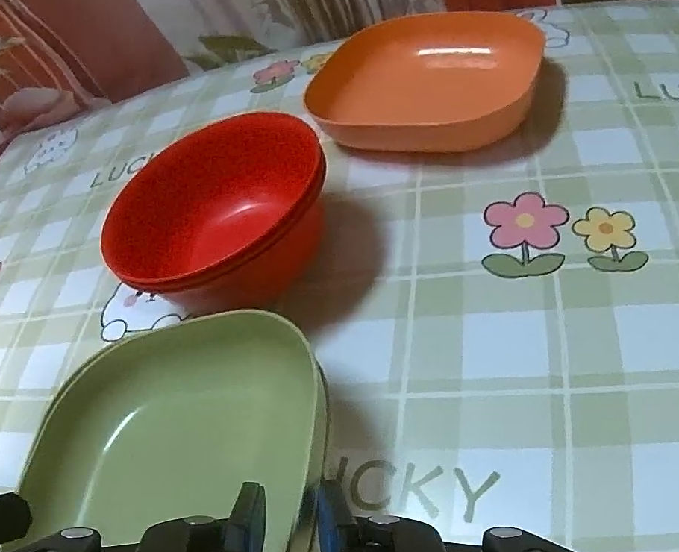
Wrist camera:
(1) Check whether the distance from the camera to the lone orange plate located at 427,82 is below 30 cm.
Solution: No
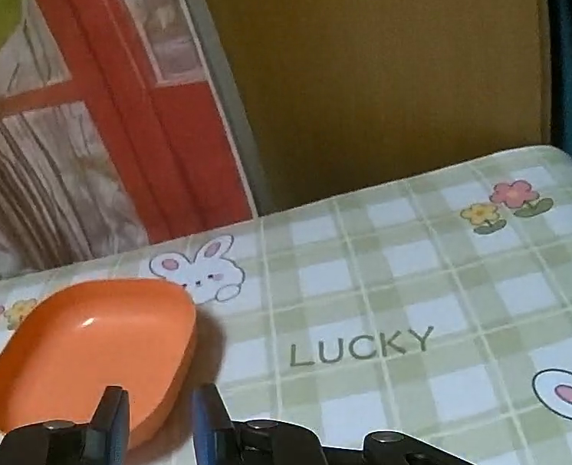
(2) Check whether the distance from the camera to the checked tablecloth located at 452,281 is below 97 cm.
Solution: Yes
